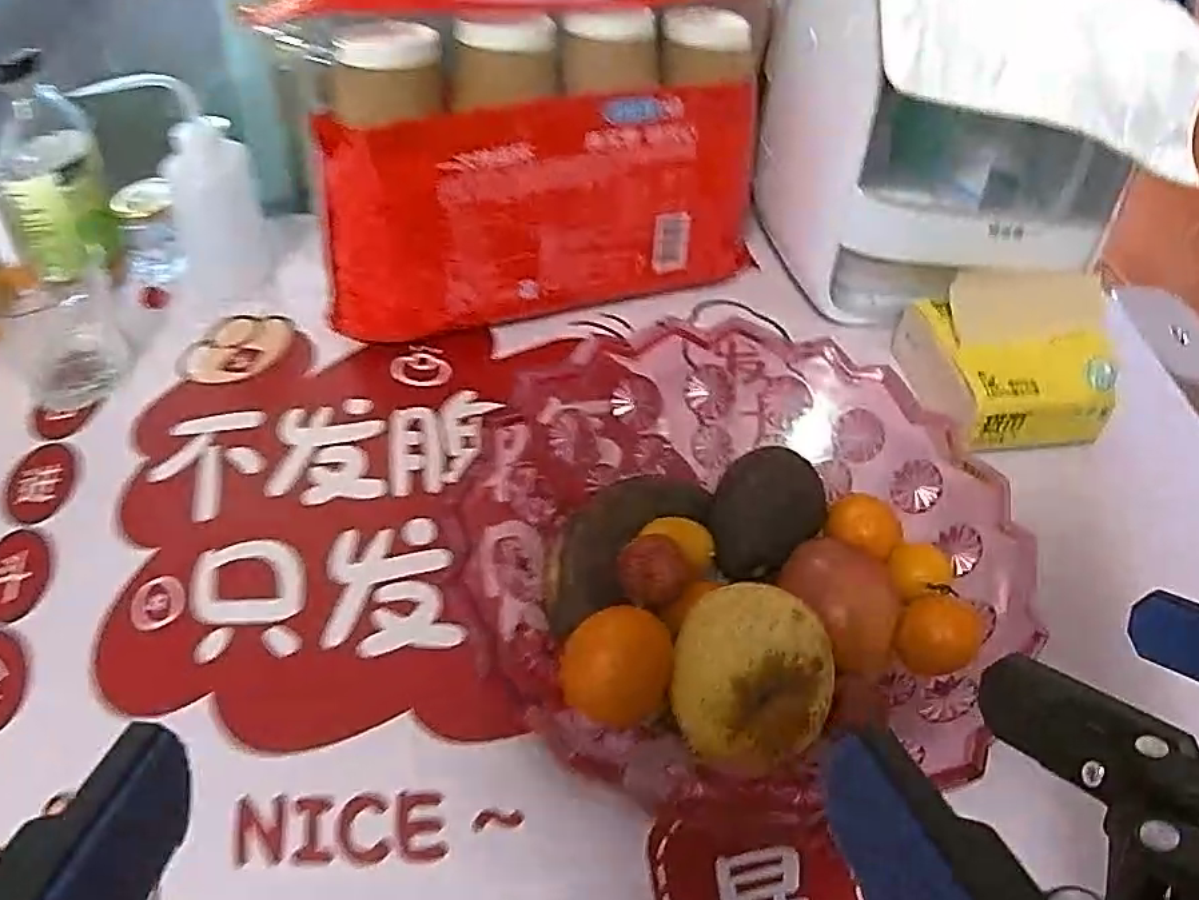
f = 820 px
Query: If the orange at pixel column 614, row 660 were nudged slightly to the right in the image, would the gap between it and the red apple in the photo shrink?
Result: yes
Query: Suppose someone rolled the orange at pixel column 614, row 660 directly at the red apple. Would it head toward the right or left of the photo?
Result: right
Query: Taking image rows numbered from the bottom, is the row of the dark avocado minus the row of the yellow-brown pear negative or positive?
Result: positive
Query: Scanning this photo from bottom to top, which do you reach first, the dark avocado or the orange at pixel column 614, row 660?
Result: the orange
